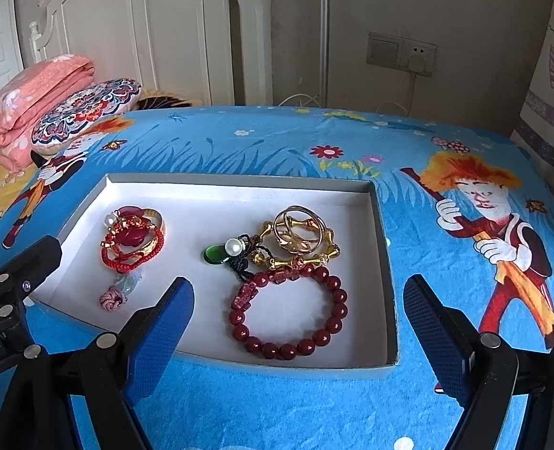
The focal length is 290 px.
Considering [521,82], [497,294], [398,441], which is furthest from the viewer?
[521,82]

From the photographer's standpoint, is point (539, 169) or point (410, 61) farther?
point (410, 61)

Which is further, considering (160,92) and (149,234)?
(160,92)

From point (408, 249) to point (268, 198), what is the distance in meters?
0.14

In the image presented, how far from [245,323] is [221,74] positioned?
80.1 centimetres

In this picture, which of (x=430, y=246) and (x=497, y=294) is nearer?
(x=497, y=294)

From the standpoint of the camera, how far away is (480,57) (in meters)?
0.50

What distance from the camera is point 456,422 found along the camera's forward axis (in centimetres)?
13.2

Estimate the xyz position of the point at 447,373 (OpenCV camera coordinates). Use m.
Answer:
(0.049, 0.045, 0.068)

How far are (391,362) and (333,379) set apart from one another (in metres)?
0.04

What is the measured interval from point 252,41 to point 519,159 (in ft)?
2.24

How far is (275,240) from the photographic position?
0.819 ft

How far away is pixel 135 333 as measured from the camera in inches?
3.07

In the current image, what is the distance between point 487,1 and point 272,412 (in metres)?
0.84

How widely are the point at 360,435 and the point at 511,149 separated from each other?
49.1 cm

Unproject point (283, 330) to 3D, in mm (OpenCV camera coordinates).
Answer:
(4, 74, 196)

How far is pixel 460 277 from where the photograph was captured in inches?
8.45

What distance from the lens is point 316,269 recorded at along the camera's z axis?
0.22 m

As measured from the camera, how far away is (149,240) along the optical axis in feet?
0.81

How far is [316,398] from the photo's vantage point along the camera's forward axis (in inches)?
6.37

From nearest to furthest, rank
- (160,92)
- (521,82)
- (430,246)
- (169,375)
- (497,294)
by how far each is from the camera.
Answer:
1. (169,375)
2. (497,294)
3. (430,246)
4. (521,82)
5. (160,92)

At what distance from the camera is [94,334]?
0.19m

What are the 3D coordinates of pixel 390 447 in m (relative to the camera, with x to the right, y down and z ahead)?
(0.065, 0.139, 0.131)
